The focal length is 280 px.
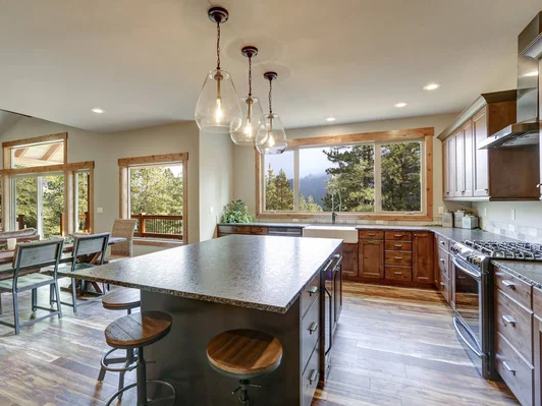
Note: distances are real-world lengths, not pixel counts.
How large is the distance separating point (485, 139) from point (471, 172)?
79 centimetres

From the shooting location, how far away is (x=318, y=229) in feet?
14.0

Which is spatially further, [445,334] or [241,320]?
[445,334]

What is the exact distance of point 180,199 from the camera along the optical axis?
5.40 meters

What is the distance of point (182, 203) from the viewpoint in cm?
502

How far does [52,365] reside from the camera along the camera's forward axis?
2.18 m

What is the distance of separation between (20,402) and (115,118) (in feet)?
13.5

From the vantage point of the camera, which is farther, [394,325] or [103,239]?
[103,239]

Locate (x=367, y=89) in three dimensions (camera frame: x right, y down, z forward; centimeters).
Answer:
(121, -144, 360)

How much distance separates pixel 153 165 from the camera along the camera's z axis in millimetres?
5377

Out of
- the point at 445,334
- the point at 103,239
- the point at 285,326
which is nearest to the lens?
the point at 285,326

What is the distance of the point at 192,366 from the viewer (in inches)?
64.2

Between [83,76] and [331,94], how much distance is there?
3.00 meters

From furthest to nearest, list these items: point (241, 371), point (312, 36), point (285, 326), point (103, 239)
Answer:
1. point (103, 239)
2. point (312, 36)
3. point (285, 326)
4. point (241, 371)

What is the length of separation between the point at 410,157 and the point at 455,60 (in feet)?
7.49

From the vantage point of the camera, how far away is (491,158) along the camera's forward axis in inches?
112

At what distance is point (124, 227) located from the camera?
4.58m

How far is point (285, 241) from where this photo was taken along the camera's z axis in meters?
2.92

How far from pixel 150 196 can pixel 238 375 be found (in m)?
5.22

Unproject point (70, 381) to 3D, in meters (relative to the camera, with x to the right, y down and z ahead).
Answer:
(-1.49, 1.32, 2.01)

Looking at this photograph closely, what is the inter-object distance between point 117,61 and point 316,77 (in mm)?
2114

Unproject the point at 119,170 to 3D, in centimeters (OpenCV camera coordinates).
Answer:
(-307, -66, 552)

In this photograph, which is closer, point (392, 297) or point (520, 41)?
point (520, 41)
